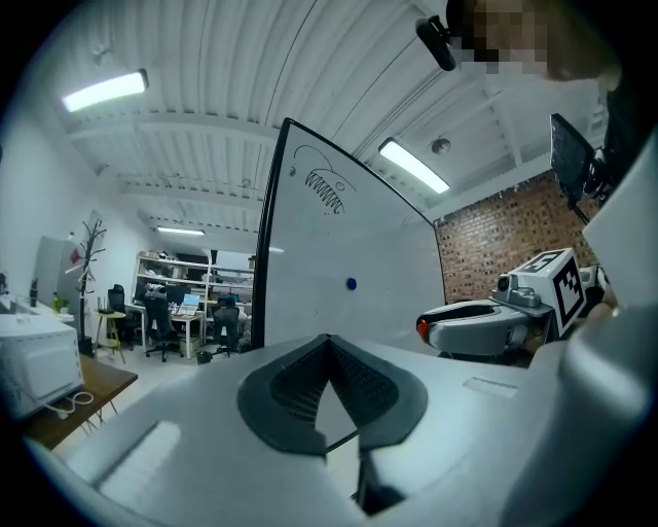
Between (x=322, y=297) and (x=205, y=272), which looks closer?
(x=322, y=297)

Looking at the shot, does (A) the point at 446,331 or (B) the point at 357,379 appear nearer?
(B) the point at 357,379

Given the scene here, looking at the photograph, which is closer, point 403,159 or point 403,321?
point 403,321

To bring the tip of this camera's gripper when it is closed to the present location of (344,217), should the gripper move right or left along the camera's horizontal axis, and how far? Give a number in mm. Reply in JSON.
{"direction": "right", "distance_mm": 35}

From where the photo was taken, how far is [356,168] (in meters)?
0.511

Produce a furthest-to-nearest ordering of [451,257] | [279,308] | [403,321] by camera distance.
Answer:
[451,257], [403,321], [279,308]

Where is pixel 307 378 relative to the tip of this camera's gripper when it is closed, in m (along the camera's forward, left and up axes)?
(-0.033, 0.020, -0.015)

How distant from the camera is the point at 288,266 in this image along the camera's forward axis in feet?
0.943

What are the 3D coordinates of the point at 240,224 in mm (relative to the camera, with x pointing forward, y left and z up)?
(3502, 2218, 894)

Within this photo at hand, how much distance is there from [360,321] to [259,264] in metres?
0.278

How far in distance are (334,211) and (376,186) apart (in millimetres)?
304

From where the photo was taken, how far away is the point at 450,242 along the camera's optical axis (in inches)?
84.06

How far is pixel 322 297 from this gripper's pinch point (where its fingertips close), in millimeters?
214

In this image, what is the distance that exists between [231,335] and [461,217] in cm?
435.8

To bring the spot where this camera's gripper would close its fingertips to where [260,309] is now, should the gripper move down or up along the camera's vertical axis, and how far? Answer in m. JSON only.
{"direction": "down", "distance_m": 0.027}

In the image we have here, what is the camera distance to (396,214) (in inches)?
25.06

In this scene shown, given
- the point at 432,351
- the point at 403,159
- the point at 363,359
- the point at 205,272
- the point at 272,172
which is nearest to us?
the point at 363,359

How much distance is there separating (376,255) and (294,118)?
1733 millimetres

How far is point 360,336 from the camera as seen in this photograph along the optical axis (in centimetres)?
36.7

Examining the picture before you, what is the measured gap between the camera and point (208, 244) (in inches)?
139.70

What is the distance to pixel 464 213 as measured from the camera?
1950 mm

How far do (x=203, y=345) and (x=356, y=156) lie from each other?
4.437 metres

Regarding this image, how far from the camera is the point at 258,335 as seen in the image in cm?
22.7

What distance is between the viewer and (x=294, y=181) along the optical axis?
334 mm

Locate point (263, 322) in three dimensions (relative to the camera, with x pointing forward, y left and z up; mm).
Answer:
(237, 109, -103)

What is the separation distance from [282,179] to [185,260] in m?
4.823

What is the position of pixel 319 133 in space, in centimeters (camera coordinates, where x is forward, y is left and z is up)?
(145.3, 11.4, 143.1)
